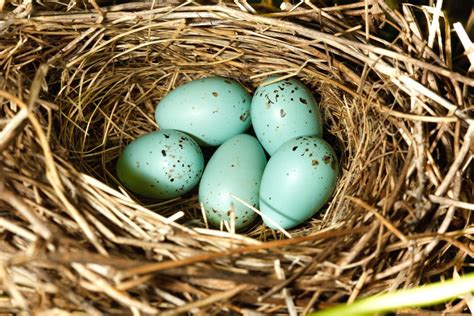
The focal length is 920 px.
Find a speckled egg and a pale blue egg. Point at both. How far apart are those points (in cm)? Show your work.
Speckled egg: at (206, 110), depth ≈ 26.6 cm
Pale blue egg: at (233, 180), depth ≈ 25.4 cm
Gap across the image ≈ 2.1 cm
Depth gap = 26.6 − 25.4 = 1.2 cm
Total distance = √(gap across the image² + depth gap²) = √(2.1² + 1.2²) = 2.4 cm
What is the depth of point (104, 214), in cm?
21.9
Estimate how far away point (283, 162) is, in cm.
24.9
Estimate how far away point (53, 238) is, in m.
0.204
